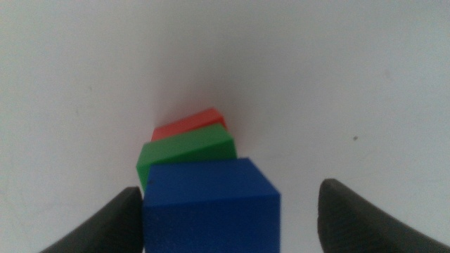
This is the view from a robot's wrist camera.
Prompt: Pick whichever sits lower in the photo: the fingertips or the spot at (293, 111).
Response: The fingertips.

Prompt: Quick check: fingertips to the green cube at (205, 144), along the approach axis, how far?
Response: 2 inches.

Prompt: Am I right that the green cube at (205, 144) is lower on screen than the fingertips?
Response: No.

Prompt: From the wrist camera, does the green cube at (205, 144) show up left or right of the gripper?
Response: Left.

